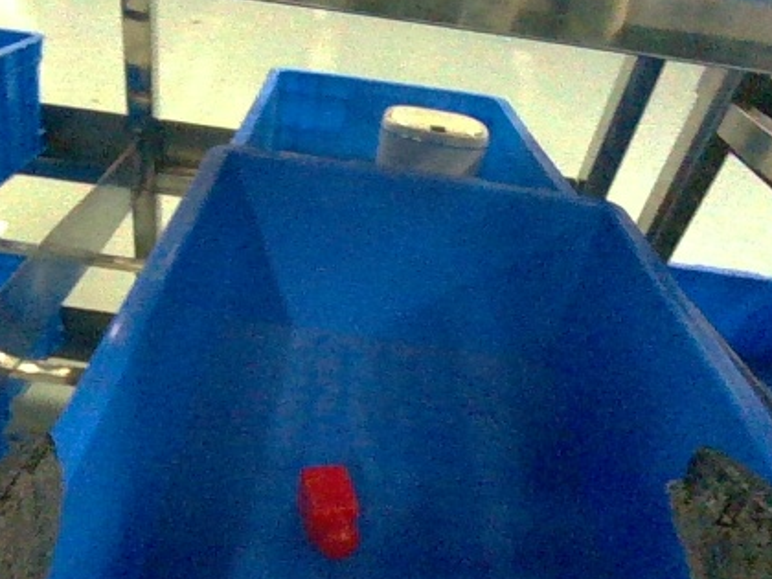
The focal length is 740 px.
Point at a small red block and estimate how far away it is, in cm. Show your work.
Pixel: (328, 510)
Edges: (329, 465), (329, 557)
Size in pixels = 557 - 465 = 92 px
Actual size ≈ 6.0 cm
Depth = focal length * actual size / size in pixels = 740 * 6.0 / 92 = 48.3 cm
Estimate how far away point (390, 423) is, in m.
0.61
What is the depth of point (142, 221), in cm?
101.3
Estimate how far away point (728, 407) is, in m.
0.40
